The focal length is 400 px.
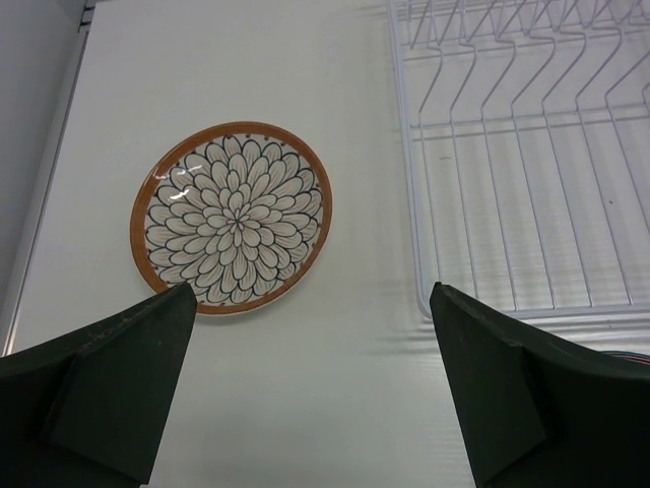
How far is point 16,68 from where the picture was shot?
54.2cm

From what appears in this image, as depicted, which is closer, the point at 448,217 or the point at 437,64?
the point at 448,217

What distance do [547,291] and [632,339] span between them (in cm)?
7.3

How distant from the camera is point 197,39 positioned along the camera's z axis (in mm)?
522

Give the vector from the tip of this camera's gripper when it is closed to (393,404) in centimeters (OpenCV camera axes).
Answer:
(6.2, 11.7, 18.8)

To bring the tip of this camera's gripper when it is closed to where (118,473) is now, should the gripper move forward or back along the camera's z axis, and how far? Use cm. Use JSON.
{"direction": "back", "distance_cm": 5.2}

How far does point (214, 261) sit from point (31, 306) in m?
0.209

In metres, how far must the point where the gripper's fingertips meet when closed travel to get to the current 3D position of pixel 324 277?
0.235

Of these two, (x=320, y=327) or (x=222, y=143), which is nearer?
(x=320, y=327)

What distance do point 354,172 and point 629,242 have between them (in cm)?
26.2

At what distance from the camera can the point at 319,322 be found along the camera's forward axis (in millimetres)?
370

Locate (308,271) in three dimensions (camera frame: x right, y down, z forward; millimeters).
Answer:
(-20, 27, 388)

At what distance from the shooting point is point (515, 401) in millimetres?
85

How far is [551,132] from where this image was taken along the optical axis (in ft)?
1.320

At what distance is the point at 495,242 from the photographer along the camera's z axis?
37.2 cm

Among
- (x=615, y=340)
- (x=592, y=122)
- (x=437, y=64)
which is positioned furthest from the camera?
(x=437, y=64)

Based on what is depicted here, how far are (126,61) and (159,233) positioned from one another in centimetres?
28.2

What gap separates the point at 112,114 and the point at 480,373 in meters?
0.541

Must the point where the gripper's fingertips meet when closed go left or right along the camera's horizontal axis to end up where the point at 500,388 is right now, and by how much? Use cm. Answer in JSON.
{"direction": "right", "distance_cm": 4.7}

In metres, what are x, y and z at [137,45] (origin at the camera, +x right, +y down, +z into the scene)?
(-0.259, -0.270, 0.535)

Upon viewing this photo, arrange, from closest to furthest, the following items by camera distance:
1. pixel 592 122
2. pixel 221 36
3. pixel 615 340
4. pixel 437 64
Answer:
1. pixel 615 340
2. pixel 592 122
3. pixel 437 64
4. pixel 221 36

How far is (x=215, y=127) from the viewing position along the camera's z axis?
422 millimetres

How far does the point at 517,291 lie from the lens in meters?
0.355

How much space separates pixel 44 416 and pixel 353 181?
0.365 meters

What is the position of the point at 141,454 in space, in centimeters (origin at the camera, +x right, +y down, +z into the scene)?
(-5.2, 5.8, 10.9)

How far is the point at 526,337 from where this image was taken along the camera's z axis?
3.60 inches
